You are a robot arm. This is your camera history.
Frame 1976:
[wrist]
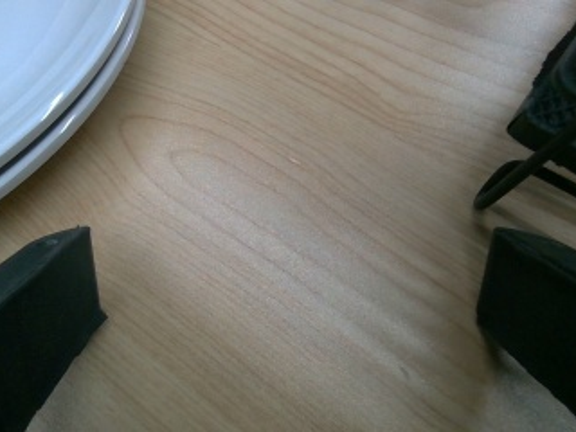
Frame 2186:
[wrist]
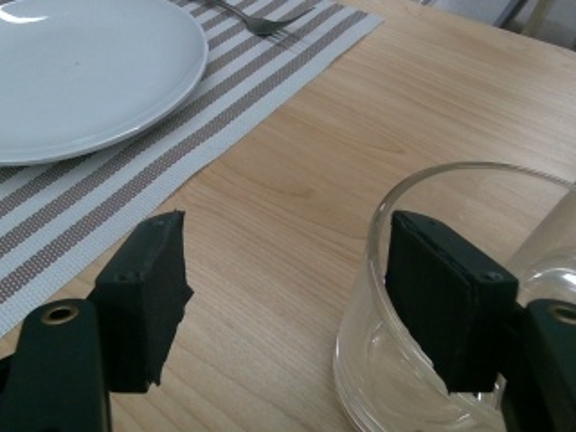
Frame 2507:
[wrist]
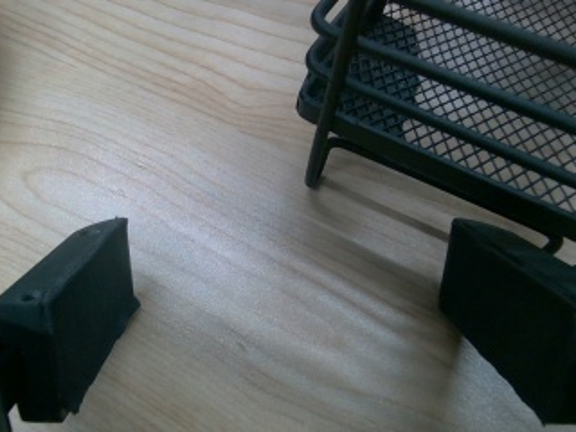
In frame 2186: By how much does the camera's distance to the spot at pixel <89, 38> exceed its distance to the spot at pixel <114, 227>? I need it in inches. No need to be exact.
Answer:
about 4 inches
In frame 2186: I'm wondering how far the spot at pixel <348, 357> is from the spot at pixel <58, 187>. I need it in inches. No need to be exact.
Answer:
about 7 inches
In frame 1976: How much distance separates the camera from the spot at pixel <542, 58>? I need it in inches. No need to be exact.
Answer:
about 6 inches
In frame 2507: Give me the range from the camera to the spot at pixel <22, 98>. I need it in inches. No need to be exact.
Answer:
about 5 inches
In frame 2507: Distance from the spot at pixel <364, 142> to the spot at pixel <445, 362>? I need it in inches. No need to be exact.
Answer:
about 2 inches
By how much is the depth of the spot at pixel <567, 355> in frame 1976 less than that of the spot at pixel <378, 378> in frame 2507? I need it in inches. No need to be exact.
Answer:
1 inch
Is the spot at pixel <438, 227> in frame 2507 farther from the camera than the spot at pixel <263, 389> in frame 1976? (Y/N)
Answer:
Y
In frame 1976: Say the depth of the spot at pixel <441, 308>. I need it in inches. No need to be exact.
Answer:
about 4 inches
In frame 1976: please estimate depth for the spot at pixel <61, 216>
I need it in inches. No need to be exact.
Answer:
about 4 inches
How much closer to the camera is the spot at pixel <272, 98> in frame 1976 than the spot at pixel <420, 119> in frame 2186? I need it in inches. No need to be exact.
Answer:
5 inches
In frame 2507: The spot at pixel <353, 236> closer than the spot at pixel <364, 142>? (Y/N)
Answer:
N
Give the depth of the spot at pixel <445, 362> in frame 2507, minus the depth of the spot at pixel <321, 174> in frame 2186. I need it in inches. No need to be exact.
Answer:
-5 inches
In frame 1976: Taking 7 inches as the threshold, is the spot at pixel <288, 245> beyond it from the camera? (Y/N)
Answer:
N
